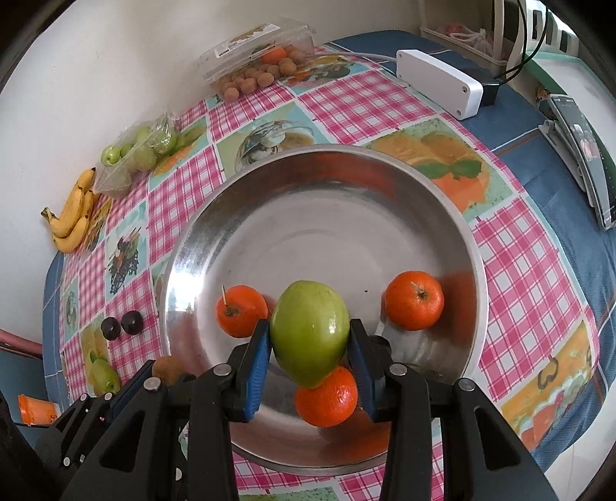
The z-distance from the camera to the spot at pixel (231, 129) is 25.8 cm.
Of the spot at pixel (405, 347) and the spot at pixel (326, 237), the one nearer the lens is the spot at pixel (405, 347).
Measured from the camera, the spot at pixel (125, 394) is 9.8 cm away.
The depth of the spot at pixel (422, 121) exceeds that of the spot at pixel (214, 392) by 12.5 cm.
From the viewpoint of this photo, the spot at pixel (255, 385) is 7.8 cm away.
